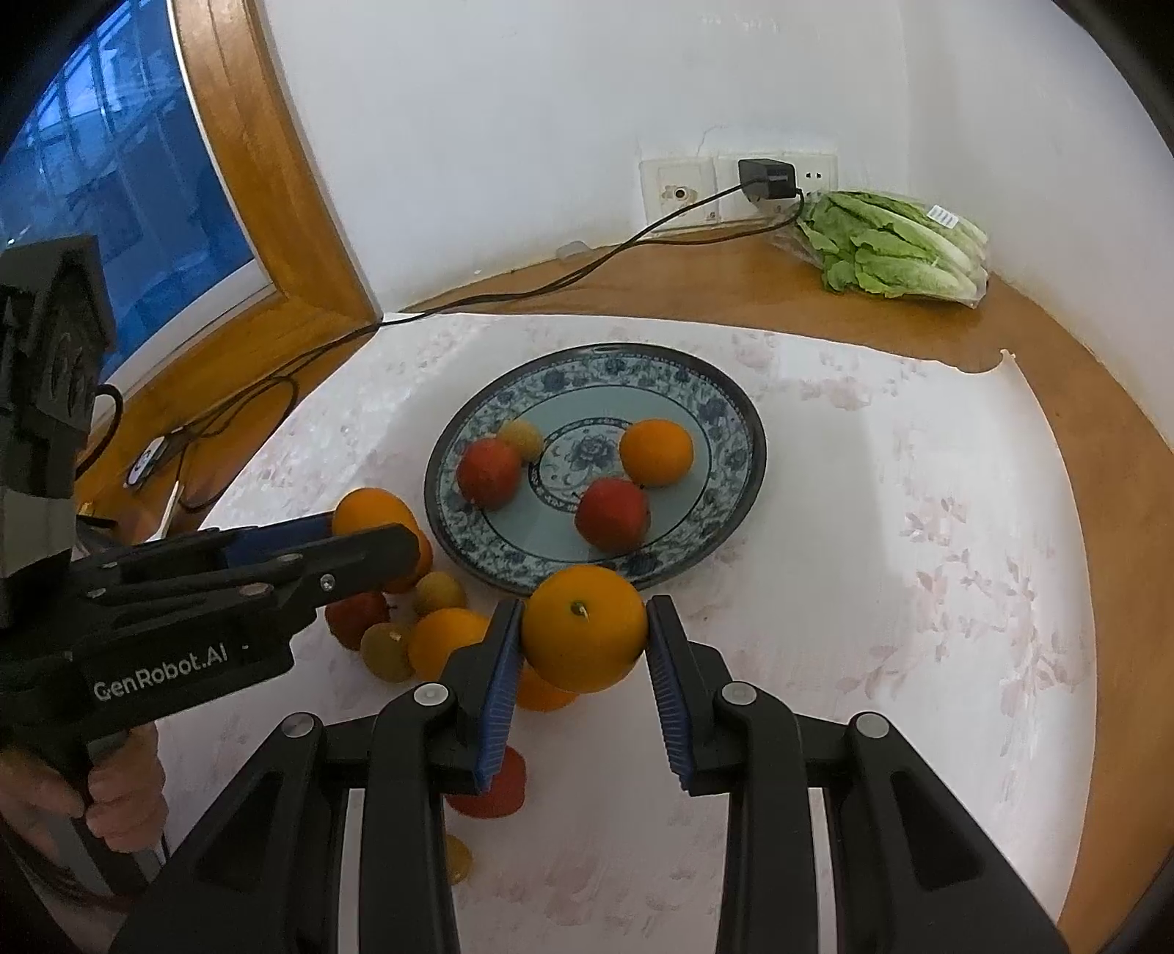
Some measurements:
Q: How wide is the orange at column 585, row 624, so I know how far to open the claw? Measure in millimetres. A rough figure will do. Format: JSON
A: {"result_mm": 29}
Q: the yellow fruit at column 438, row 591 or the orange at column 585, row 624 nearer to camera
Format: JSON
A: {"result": "orange"}
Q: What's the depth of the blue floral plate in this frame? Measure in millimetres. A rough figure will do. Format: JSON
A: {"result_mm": 272}
